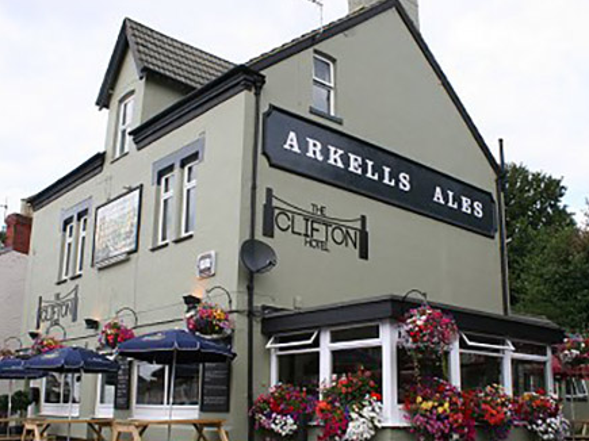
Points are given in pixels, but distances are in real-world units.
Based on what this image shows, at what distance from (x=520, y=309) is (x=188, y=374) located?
27.5 m

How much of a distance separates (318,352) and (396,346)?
1624 mm

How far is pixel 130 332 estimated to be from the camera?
14.9 metres

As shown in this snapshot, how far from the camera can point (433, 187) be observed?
17.9 metres

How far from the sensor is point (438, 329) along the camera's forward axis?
1066cm

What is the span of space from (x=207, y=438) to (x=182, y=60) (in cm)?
1013

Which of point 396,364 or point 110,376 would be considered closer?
point 396,364

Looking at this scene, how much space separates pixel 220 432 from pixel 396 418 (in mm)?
2920

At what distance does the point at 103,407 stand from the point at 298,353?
21.5ft

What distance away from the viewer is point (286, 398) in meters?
11.8

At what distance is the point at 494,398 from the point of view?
11.9 meters

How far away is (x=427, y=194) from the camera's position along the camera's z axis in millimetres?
17586

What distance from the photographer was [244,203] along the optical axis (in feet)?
43.7

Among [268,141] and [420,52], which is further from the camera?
[420,52]

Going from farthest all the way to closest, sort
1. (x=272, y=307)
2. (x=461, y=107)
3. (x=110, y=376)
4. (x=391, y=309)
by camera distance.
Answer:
1. (x=461, y=107)
2. (x=110, y=376)
3. (x=272, y=307)
4. (x=391, y=309)

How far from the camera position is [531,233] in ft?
132

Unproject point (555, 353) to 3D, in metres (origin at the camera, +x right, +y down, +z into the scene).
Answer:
(5.85, 2.98, 15.83)

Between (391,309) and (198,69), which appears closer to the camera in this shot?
(391,309)

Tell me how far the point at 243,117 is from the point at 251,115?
20cm

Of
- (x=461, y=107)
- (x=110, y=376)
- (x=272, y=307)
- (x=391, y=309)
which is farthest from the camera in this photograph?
(x=461, y=107)

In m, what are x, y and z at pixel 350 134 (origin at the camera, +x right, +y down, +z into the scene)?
(1.24, -1.92, 15.95)

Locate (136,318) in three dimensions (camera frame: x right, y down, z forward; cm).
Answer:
(-353, 219, 1582)

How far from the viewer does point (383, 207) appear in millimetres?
16238
